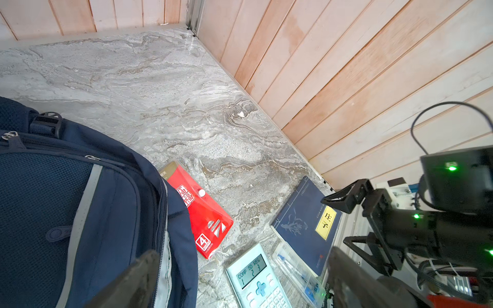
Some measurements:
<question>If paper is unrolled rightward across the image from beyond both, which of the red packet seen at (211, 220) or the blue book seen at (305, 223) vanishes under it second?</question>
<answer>the blue book</answer>
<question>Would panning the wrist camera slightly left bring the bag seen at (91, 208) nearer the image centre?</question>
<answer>yes</answer>
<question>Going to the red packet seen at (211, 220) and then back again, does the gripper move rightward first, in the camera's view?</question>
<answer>no</answer>
